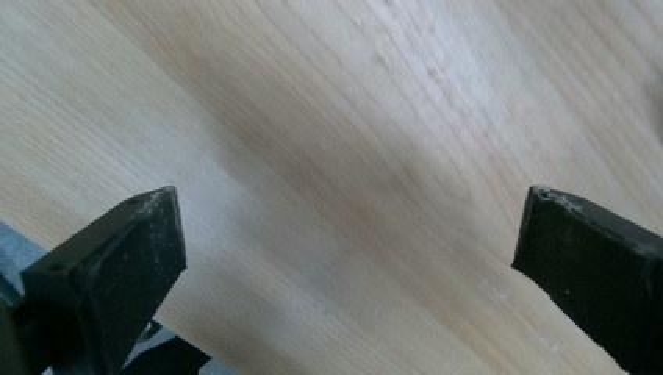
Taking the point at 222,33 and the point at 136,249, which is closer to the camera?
the point at 136,249

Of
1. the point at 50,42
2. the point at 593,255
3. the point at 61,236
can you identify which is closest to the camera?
the point at 593,255

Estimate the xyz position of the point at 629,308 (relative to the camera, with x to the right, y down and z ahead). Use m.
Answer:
(0.055, 0.022, 0.062)

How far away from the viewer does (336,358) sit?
0.495 feet

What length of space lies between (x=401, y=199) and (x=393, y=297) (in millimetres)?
44

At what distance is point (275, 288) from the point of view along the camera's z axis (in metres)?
0.14

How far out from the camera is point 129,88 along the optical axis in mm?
108

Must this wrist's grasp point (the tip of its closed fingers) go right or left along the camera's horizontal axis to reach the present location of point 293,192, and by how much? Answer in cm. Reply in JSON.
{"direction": "left", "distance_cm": 2.3}

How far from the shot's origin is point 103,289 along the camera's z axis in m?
0.06

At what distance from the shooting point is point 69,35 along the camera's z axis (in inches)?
4.03

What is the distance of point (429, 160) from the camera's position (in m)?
0.12

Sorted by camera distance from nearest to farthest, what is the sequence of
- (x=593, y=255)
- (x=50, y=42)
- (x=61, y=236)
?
(x=593, y=255) → (x=50, y=42) → (x=61, y=236)

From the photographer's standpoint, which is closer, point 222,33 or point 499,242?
point 222,33

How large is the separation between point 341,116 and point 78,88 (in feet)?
0.28

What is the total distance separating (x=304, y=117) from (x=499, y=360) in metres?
0.14

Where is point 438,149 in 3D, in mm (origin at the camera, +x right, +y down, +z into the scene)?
(39, -14, 123)

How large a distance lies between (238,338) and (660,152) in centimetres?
18.3

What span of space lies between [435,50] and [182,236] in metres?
0.10

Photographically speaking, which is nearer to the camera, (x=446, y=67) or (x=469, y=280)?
(x=446, y=67)

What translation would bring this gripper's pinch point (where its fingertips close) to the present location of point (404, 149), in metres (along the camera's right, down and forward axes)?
(0.017, -0.020, 0.009)

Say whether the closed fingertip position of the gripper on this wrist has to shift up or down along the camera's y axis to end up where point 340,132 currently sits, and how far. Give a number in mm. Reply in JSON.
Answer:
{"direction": "up", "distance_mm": 26}

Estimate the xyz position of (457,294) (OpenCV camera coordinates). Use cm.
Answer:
(5.4, 4.6, 14.4)

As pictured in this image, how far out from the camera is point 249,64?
4.28 inches

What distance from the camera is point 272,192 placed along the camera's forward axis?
0.405 ft

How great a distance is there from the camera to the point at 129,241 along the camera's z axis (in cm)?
6.7

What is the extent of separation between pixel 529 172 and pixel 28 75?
17.3 cm

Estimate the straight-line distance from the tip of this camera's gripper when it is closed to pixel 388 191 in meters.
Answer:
0.02
